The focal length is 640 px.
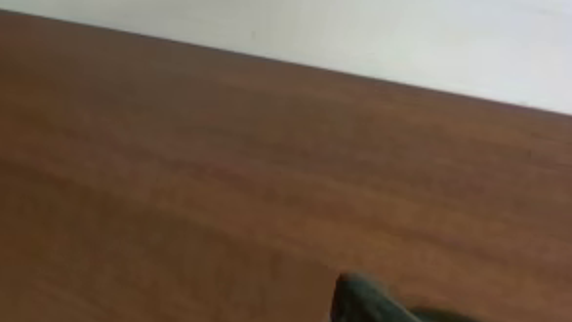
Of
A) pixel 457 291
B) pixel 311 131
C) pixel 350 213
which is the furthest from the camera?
pixel 311 131

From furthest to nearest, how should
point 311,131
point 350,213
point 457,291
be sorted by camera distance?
1. point 311,131
2. point 350,213
3. point 457,291

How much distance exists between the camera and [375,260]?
1.460ft

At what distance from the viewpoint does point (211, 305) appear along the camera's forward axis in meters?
0.446

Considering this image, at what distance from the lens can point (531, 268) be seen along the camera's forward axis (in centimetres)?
43.0

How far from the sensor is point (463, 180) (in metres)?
0.460

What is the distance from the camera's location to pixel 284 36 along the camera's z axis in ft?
1.627

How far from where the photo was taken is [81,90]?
0.547 meters

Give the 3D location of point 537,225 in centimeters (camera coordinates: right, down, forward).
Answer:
(15.2, 3.8, 44.0)

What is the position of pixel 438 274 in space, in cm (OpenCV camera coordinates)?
(9.1, 6.9, 43.6)

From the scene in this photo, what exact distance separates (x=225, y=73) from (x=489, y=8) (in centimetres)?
21.5

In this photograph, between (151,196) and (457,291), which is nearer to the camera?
(457,291)

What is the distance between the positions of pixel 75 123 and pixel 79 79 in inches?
1.87

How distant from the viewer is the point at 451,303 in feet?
1.402

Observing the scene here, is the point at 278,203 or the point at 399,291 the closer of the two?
the point at 399,291

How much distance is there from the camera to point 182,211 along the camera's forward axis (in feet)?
1.577

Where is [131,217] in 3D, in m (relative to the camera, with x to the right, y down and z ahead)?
(-0.119, 0.044, 0.484)

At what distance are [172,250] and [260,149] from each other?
3.97 inches

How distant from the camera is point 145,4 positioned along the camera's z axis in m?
0.518

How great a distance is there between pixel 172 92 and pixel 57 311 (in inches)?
7.76

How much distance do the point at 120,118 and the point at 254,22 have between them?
0.142 metres

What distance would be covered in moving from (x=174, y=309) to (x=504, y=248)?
0.708 ft
